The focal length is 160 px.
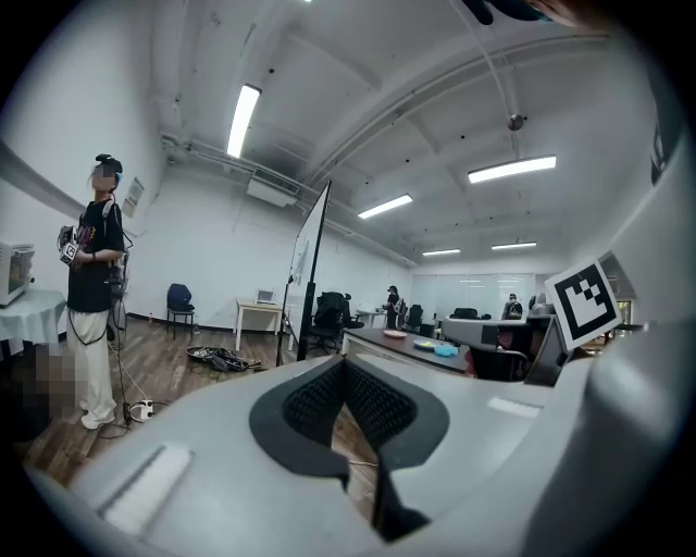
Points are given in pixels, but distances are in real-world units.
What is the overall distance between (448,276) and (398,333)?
4.997m

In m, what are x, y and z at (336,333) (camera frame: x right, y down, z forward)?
(-0.174, 1.021, 2.838)

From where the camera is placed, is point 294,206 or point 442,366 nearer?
point 442,366

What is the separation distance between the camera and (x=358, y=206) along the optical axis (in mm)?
4329

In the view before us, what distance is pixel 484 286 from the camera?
4495 millimetres

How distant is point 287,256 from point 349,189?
2.161m

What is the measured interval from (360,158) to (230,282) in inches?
136.73

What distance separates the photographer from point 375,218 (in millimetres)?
4873

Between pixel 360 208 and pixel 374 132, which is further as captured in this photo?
pixel 360 208

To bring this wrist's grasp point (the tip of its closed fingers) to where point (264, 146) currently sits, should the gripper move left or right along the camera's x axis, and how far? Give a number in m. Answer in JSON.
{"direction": "left", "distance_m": 1.456}

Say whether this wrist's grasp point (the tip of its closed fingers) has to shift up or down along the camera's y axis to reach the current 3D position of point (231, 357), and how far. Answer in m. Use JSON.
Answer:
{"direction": "down", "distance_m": 0.970}

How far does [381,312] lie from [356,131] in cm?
446.8

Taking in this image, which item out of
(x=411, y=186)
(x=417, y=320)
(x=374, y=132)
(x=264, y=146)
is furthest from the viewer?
(x=417, y=320)

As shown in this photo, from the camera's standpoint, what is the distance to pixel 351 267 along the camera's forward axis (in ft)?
15.756

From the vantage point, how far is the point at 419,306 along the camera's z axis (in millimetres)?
5954

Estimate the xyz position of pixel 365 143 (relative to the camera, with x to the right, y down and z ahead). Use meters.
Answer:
(0.292, -1.993, 2.041)

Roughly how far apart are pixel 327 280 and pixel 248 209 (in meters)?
2.513

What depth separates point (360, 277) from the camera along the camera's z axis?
5042mm

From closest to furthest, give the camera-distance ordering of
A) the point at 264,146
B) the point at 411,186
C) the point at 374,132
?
the point at 374,132 < the point at 264,146 < the point at 411,186

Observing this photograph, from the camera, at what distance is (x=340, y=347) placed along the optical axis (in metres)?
3.235

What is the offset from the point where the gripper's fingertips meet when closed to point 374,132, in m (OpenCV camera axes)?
(0.399, -2.130, 1.780)

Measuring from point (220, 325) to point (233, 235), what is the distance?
180.6 centimetres

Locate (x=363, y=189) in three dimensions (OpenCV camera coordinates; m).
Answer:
(0.418, -2.080, 3.650)

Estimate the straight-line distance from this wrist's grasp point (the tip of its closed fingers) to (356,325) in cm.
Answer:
420.9

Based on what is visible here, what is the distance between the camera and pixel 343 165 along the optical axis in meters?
2.930

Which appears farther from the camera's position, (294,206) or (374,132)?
(294,206)

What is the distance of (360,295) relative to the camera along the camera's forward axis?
5035 millimetres
